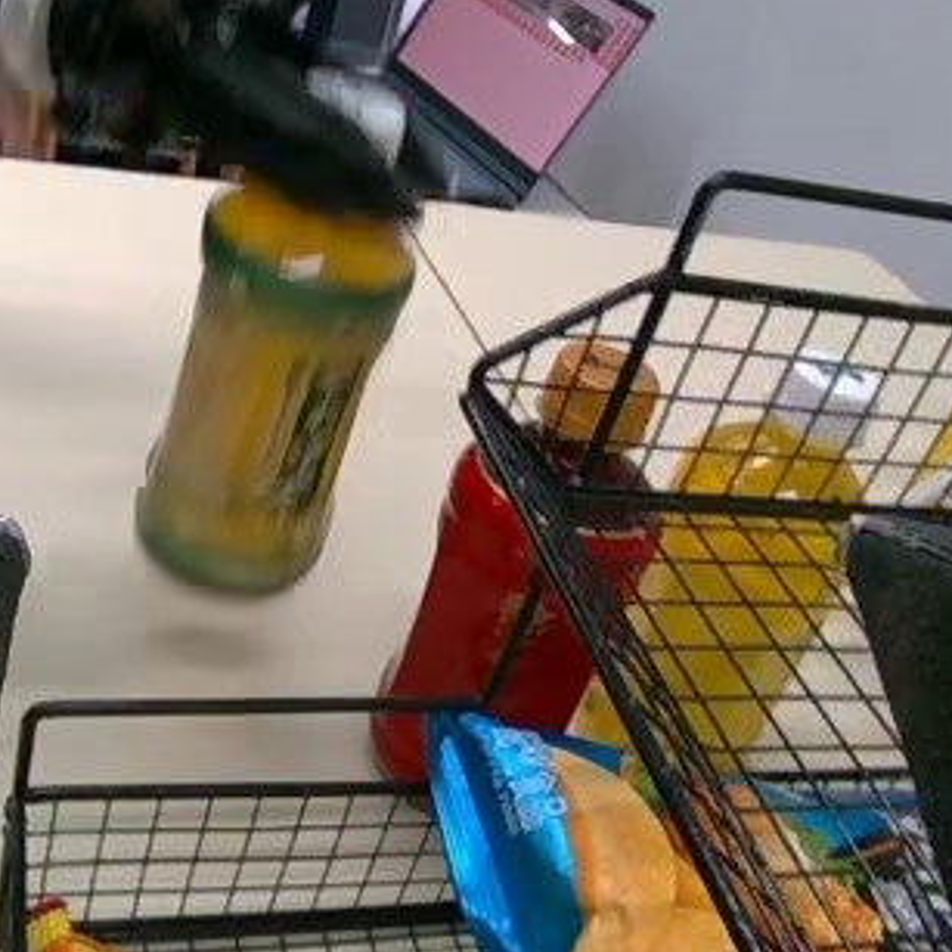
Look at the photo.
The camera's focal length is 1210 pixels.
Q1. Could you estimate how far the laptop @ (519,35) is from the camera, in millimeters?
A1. Roughly 1261 millimeters.

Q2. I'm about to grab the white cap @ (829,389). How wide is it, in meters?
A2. Roughly 0.024 meters.

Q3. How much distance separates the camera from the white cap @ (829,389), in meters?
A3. Roughly 0.336 meters.

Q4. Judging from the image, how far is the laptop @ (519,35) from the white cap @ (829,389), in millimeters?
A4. Roughly 1014 millimeters.

